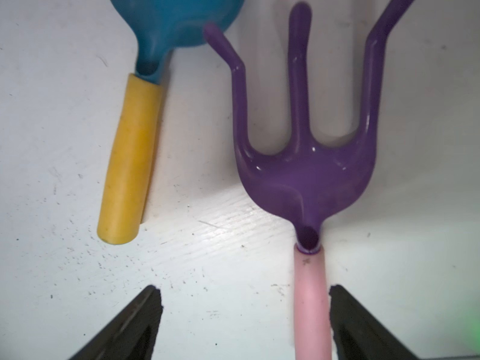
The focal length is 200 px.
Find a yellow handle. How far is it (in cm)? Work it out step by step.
Pixel: (133, 146)
Endpoints: (114, 244), (147, 81)
Size in pixels = sqrt((147 - 114)**2 + (244 - 81)**2) = 166 px
Real size ~ 9.7 cm
Depth = focal length * real size / size in pixels = 200 * 9.7 / 166 = 11.7 cm
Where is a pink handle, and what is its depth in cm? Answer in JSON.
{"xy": [312, 331], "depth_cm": 12.6}
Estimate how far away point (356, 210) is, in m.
0.115
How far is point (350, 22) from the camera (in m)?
0.090
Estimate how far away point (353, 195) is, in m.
0.106
